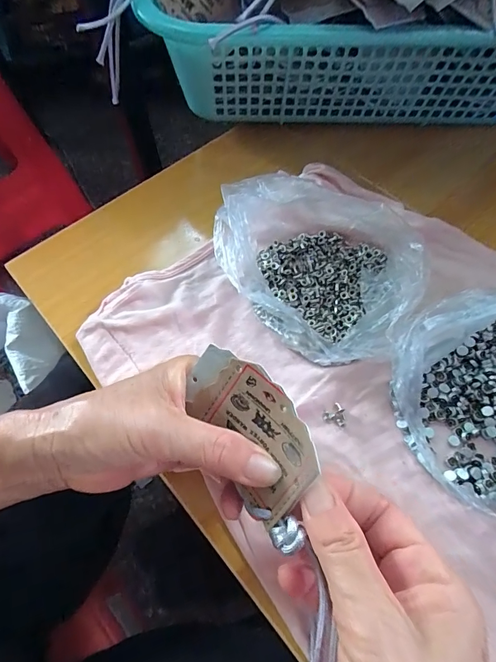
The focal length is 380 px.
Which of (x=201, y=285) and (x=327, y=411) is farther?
(x=201, y=285)

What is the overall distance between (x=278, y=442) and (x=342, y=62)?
30.2 cm

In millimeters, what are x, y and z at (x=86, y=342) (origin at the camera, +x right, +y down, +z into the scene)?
(-117, 8, 277)

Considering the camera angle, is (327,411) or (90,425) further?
(327,411)

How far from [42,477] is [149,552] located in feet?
1.781

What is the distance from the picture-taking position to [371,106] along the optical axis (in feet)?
1.155

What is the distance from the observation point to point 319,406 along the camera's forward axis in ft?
0.830

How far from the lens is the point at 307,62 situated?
12.14 inches

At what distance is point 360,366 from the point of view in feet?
0.865

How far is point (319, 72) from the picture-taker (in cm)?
31.9

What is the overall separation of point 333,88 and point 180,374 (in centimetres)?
28.9

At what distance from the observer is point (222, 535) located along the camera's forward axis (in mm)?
226

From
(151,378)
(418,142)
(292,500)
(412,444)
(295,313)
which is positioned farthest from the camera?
(418,142)

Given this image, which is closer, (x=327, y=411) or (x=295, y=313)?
(x=327, y=411)

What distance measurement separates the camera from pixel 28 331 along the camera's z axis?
20.81 inches

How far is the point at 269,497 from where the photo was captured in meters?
0.187

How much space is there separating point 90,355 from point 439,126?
1.263 ft

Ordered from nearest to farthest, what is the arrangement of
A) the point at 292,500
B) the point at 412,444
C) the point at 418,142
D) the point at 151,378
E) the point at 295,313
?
the point at 292,500 < the point at 151,378 < the point at 412,444 < the point at 295,313 < the point at 418,142

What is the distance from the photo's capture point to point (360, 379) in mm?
261

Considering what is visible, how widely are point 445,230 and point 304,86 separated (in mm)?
173

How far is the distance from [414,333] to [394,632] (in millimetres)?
157

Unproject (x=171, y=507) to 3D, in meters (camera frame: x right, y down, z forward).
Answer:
(-0.133, 0.308, 0.665)

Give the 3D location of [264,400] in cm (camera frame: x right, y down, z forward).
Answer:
(0.8, 3.5, 19.3)
